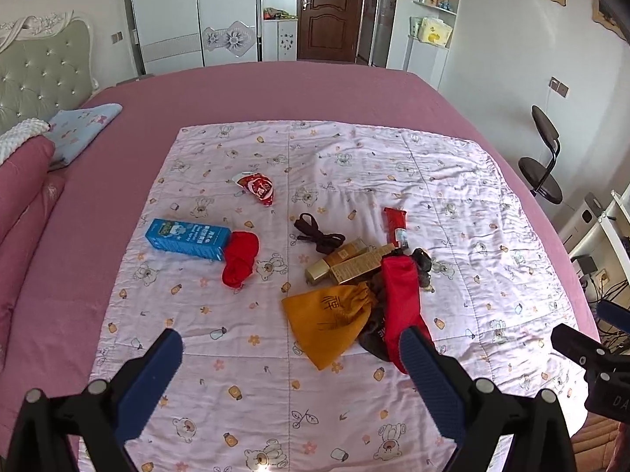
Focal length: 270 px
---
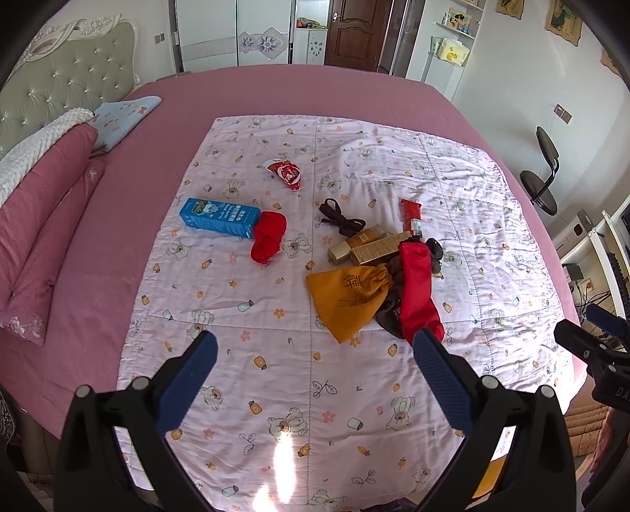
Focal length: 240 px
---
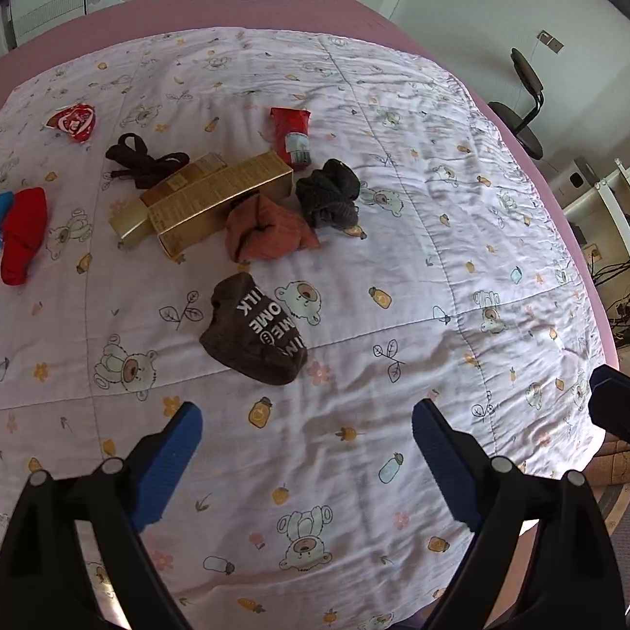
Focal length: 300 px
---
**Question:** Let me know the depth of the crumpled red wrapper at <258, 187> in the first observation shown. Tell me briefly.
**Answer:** Close to 56.3 centimeters.

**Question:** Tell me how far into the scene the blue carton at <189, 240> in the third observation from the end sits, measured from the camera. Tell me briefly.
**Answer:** About 46.0 centimeters from the camera.

